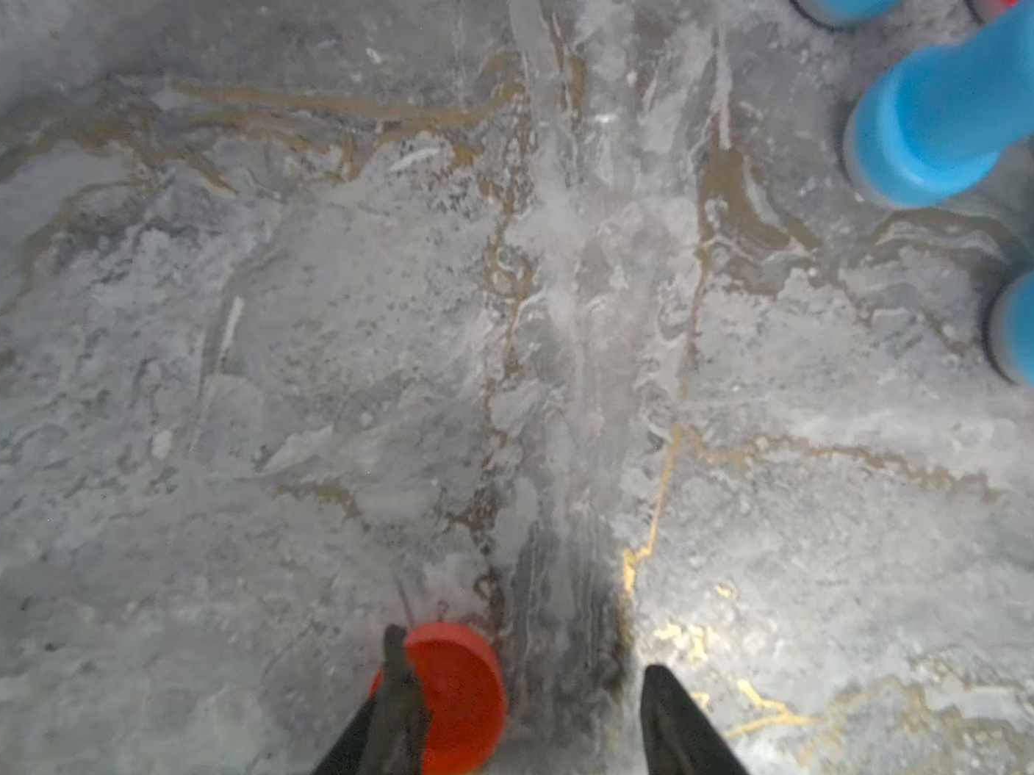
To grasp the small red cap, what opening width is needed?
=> approx. 1.6 cm
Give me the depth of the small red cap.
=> approx. 9.5 cm
